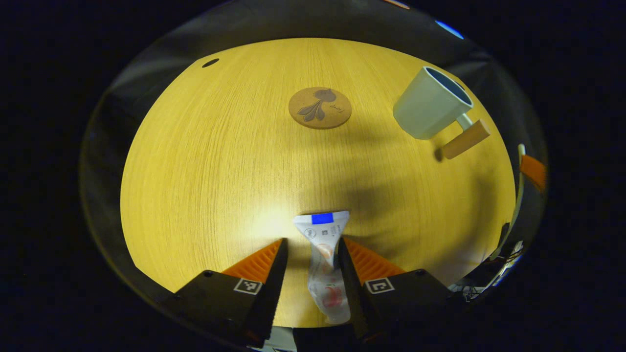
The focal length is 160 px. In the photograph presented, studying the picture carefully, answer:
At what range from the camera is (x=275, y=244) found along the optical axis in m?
0.133

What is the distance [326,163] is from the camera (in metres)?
0.166

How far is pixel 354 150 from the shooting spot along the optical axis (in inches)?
6.77

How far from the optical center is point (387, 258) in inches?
5.59

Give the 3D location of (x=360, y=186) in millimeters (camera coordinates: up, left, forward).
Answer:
(-7, -51, 161)

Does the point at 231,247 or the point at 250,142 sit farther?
the point at 250,142

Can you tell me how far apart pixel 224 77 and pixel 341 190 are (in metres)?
0.311

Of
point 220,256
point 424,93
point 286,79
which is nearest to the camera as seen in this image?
point 424,93

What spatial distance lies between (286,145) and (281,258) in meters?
0.133

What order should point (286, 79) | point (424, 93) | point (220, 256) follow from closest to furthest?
point (424, 93) → point (220, 256) → point (286, 79)

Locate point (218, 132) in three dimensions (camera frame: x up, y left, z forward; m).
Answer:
(0.073, 0.123, 0.171)

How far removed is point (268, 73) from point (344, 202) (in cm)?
26.4

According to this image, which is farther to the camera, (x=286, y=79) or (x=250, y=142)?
(x=286, y=79)

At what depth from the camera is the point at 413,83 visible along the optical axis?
0.385ft

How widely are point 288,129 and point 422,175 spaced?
0.183 metres

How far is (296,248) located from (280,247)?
2.1 centimetres

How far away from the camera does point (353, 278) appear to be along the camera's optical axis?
8.0 cm

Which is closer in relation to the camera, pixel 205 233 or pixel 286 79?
pixel 205 233

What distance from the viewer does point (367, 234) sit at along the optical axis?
0.489ft

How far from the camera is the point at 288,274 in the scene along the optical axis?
0.444 ft

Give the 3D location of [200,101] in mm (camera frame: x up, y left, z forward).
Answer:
(153, 191, 182)

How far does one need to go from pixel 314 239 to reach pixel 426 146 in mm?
206

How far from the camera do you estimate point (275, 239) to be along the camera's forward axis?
0.145m
